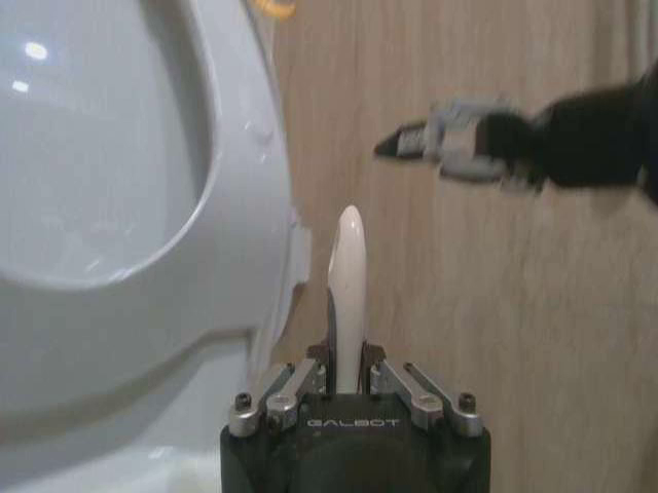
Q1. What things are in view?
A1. A toilet, a white handle-like object, two robot grippers, a wood-look floor and a small yellow-orange object.

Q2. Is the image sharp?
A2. No, the image is rather soft and blurry, especially around the arm on the right.

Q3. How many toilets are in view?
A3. There is one toilet in view.

Q4. Is pixel (103, 308) or pixel (429, 427) the nearer one?
A4. Pixel (429, 427).

Q5. Is pixel (549, 124) nearer the camera than the spot at (346, 293), or is it the reverse?
A5. The spot at (346, 293).

Q6. From where this photo was taken, how far away is pixel (17, 345)?
A6. Around 20.2 cm.

